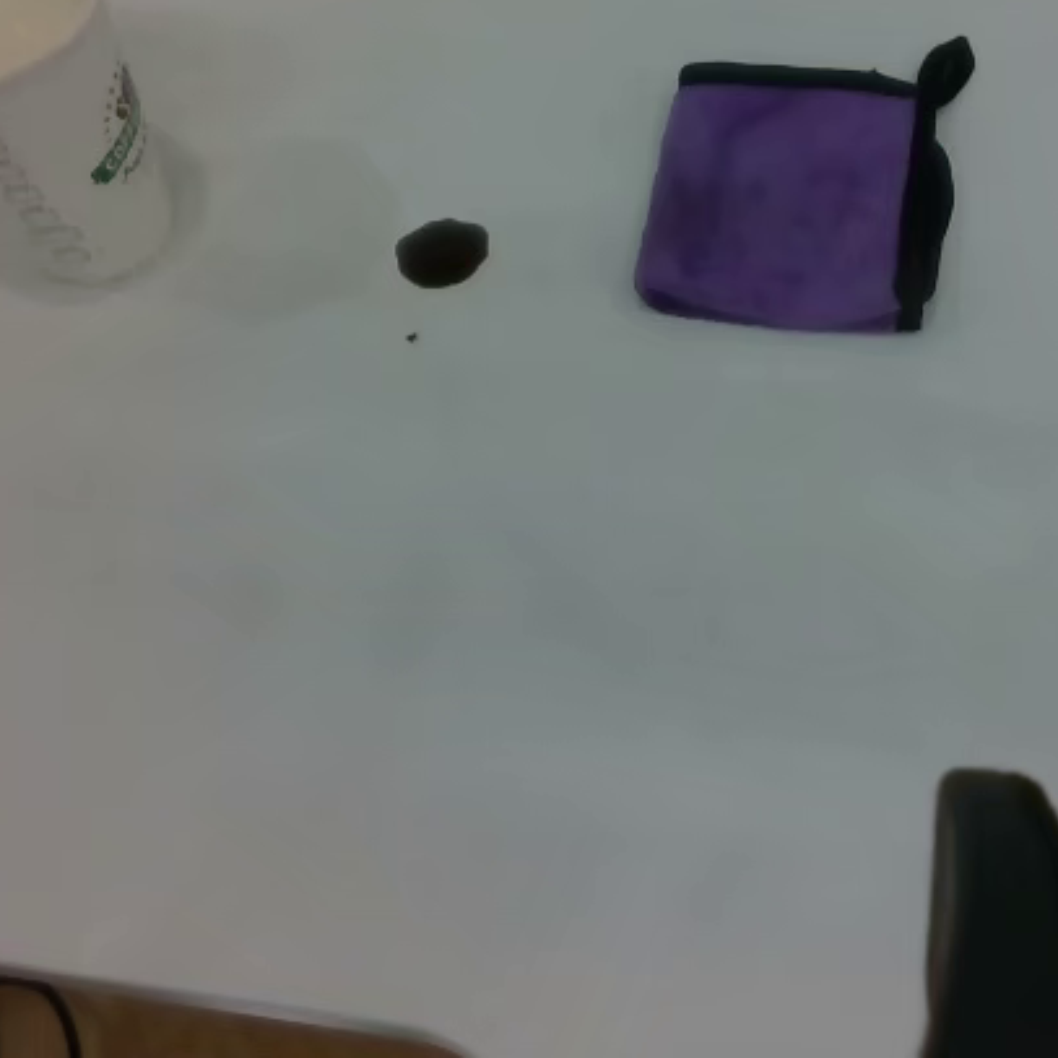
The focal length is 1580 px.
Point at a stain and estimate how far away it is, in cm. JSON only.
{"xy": [443, 253], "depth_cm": 60.9}
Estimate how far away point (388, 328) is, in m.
0.592
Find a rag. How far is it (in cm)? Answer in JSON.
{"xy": [783, 201], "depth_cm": 59.9}
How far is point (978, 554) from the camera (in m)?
0.523
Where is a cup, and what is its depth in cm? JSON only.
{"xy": [24, 107], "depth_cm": 51.7}
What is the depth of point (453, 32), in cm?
67.1
